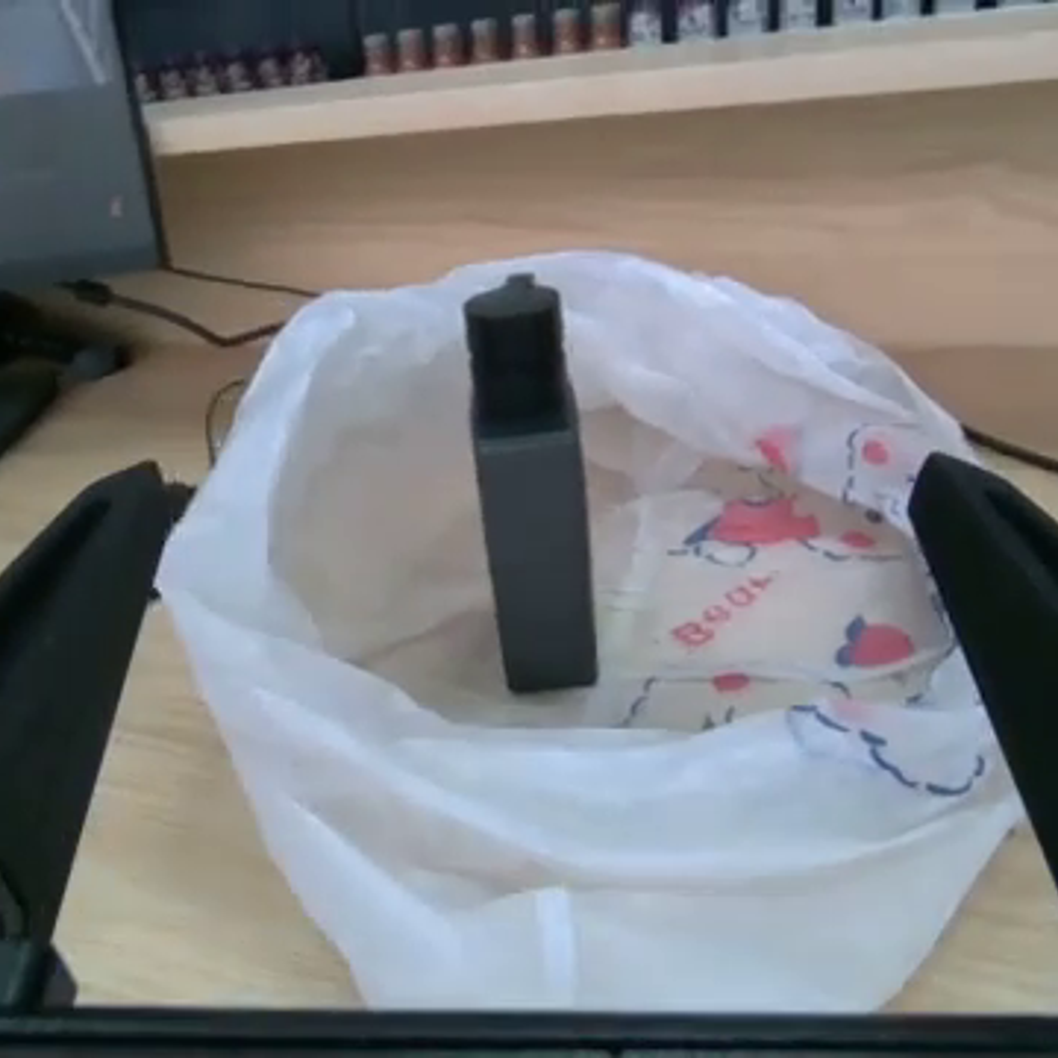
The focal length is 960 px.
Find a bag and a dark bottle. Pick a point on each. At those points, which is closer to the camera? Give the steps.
Bag: at (421, 853), depth ≈ 24.9 cm
Dark bottle: at (533, 515), depth ≈ 31.2 cm
Depths: 24.9 < 31.2
Answer: bag
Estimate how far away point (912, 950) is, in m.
0.23
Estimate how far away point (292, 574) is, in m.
0.33
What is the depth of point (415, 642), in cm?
38.1
